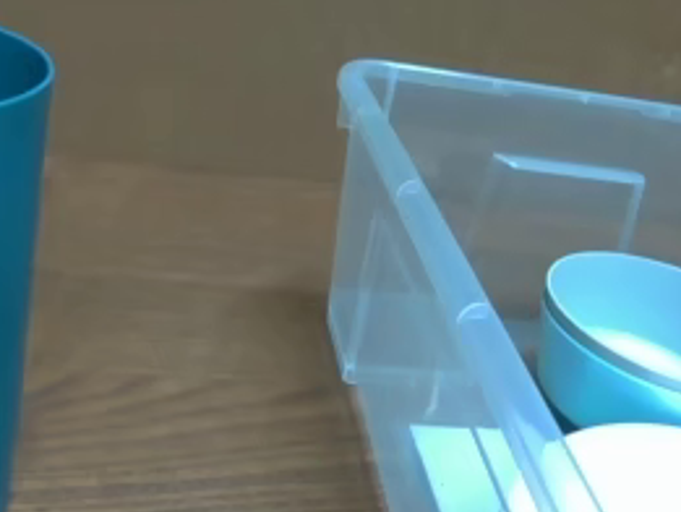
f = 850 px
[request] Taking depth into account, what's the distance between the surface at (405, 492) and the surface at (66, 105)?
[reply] approx. 38.6 centimeters
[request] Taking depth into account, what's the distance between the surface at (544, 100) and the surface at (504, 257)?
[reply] approx. 9.2 centimeters
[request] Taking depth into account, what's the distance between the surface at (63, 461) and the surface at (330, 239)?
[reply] approx. 26.1 centimeters
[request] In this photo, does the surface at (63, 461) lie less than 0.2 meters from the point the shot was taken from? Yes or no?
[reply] no
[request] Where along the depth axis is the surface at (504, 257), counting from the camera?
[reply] approx. 48.7 centimeters
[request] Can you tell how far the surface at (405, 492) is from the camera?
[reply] approx. 32.6 centimeters
